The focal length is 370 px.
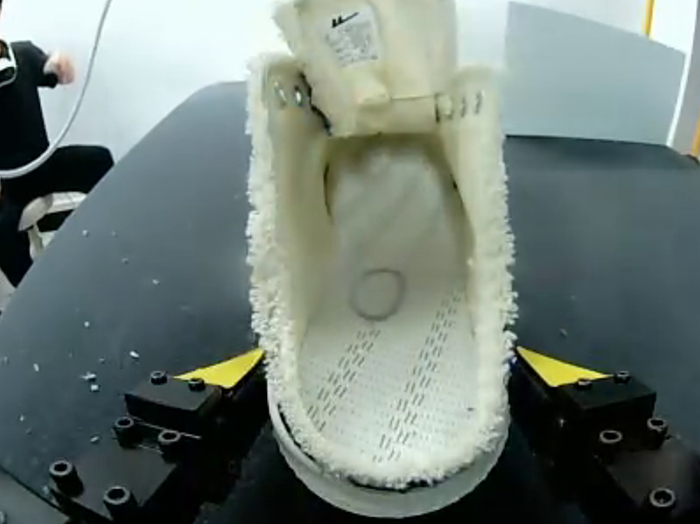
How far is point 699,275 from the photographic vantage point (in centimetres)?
15.9

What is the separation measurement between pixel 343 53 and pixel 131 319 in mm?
150

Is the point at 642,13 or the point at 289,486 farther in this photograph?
the point at 642,13

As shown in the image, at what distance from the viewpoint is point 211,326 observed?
154mm

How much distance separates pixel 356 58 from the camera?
0.117 metres

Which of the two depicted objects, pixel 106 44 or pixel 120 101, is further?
pixel 120 101

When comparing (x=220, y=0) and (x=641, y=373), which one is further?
(x=220, y=0)

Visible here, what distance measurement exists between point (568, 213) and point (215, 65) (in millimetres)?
1480

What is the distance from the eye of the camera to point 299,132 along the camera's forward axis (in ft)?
0.433

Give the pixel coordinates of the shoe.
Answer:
[382,266]

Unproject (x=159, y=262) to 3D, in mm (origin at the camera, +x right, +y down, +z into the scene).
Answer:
(-107, 3, 189)

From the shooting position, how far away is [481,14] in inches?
12.47

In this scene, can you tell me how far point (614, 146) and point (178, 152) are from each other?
0.472m

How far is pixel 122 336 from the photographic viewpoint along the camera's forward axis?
0.482 feet

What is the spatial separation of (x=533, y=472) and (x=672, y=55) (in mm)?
493

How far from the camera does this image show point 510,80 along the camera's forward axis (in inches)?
12.03

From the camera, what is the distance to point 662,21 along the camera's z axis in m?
1.050

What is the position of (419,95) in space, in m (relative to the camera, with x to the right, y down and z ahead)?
(0.024, -0.060, 0.123)
